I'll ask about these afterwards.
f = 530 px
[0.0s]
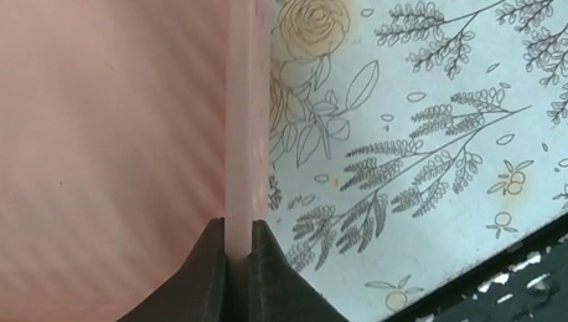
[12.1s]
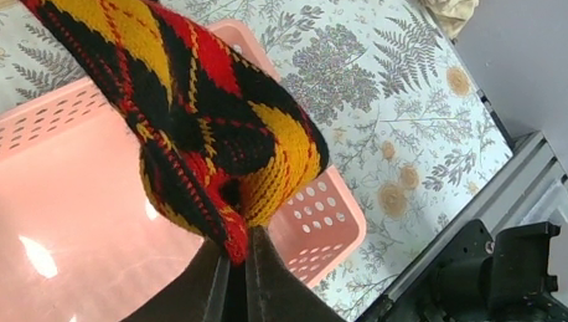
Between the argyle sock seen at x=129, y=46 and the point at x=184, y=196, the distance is 0.034 m.
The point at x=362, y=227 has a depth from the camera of 0.438 m.
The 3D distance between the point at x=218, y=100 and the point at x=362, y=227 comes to 0.316 m.
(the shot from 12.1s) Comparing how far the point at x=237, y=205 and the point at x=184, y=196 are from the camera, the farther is the point at x=237, y=205.
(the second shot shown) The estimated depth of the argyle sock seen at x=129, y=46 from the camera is 0.113 m.
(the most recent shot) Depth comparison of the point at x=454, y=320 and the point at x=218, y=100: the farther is the point at x=454, y=320.
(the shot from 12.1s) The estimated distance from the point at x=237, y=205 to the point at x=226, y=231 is 0.017 m.
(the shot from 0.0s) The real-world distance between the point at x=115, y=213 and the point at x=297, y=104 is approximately 0.089 m.
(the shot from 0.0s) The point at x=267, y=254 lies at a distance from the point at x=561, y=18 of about 0.151 m.
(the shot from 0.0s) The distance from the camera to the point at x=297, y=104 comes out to 0.209 m.
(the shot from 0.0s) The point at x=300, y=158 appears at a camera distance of 0.212 m.
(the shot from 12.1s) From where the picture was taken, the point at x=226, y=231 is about 0.119 m away.
